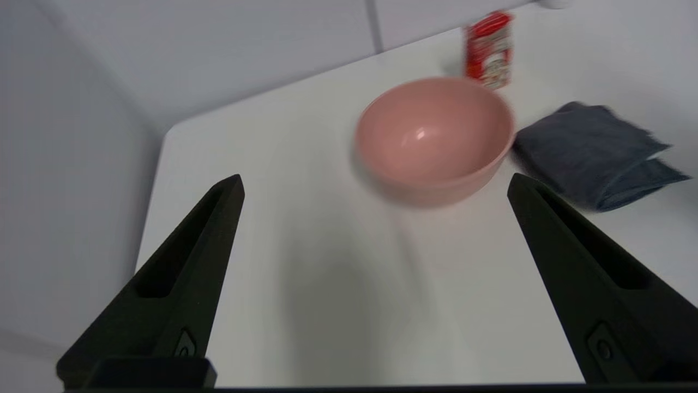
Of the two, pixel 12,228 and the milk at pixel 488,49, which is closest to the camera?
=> The closer one is pixel 12,228.
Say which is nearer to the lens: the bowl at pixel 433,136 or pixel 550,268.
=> It's pixel 550,268.
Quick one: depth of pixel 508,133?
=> Roughly 0.307m.
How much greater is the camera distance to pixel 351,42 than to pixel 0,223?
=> 0.237m more distance.
